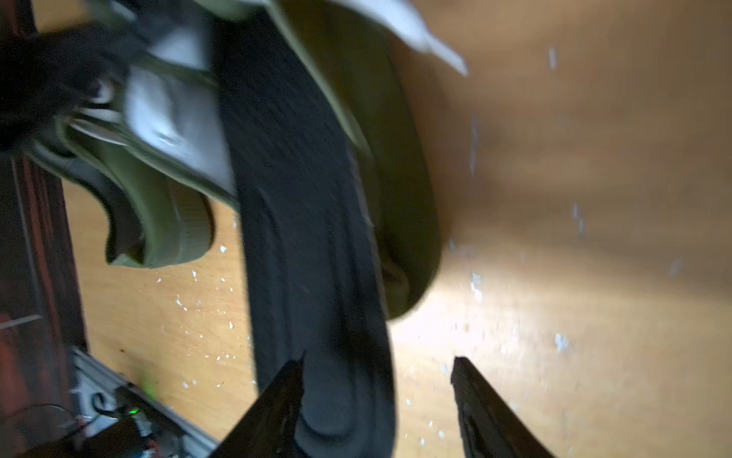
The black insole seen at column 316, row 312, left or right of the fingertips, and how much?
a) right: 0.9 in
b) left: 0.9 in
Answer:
b) left: 0.9 in
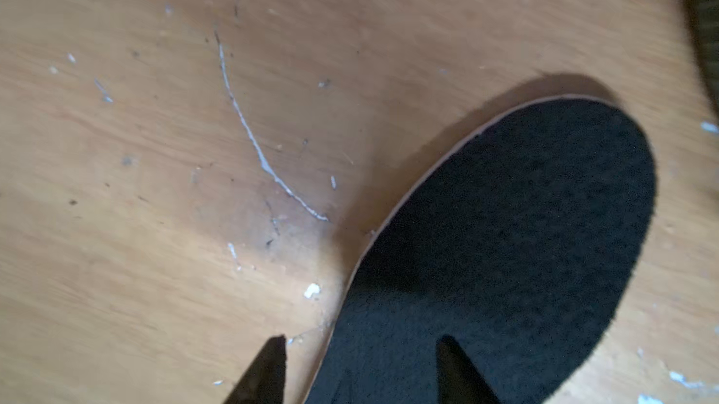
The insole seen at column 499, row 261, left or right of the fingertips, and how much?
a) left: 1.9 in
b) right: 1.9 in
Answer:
b) right: 1.9 in
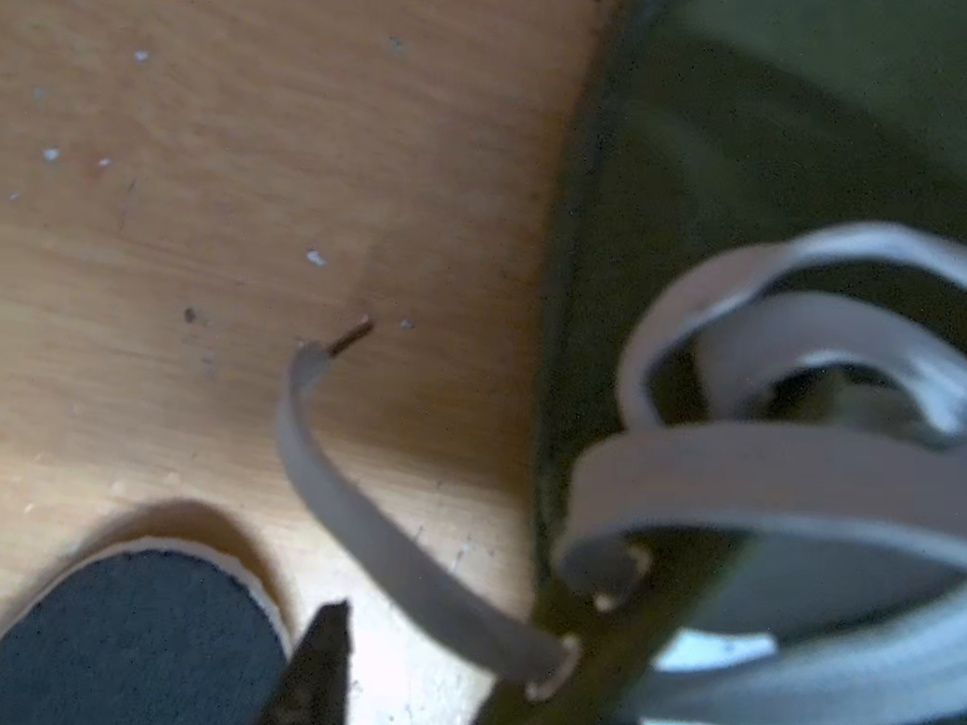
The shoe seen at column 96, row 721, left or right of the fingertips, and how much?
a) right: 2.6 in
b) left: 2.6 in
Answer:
b) left: 2.6 in
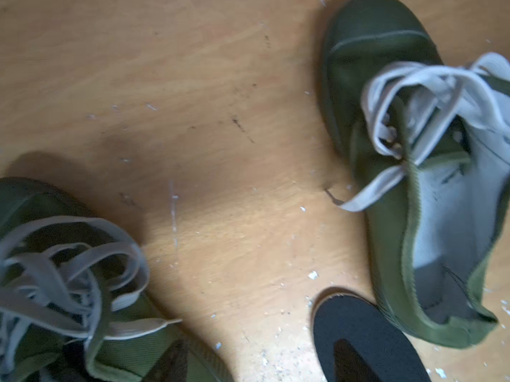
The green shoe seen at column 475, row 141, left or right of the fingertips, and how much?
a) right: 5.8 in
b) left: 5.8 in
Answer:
a) right: 5.8 in
